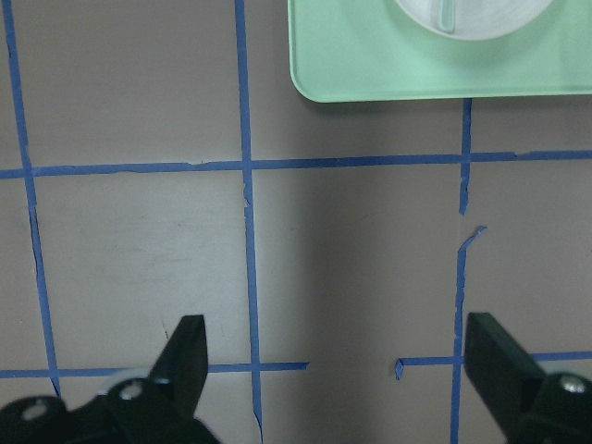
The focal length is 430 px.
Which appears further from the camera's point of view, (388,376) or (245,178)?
(388,376)

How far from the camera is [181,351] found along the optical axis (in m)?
0.12

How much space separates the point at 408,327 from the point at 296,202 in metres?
0.20

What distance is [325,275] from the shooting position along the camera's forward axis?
50.1 cm

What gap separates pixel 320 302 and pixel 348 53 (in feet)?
0.92

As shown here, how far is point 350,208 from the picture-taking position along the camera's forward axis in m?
0.49

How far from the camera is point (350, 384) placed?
20.62 inches

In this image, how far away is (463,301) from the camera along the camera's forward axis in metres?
0.51

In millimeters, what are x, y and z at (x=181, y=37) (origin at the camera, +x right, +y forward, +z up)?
(-129, 457, 194)

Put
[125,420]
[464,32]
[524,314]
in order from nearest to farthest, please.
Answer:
[125,420] < [464,32] < [524,314]

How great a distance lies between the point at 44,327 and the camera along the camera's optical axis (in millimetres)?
506

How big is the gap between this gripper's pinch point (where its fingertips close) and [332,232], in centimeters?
33.5

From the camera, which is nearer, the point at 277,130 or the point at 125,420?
the point at 125,420

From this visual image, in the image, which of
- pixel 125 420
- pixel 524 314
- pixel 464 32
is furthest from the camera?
pixel 524 314

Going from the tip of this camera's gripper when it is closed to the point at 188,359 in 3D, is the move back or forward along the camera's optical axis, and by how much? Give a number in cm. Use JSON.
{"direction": "back", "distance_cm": 3.6}

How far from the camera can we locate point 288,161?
479mm

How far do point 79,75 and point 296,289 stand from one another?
1.095 ft

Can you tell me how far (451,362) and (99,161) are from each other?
469 mm

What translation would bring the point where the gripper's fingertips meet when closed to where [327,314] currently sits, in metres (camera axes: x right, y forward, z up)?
(0.017, 0.350, -0.072)

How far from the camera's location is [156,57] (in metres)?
0.46

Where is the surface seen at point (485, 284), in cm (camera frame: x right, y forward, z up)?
(21.2, 50.5, -7.4)

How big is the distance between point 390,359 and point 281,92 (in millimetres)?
335

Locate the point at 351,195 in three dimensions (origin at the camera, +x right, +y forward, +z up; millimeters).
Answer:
(53, 486, 28)

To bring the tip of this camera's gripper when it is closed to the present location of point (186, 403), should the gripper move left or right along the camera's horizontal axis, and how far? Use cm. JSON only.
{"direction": "left", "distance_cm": 4.4}

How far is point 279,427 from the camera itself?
53.2cm

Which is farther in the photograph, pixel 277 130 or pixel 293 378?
pixel 293 378

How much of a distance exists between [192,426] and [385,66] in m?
0.45
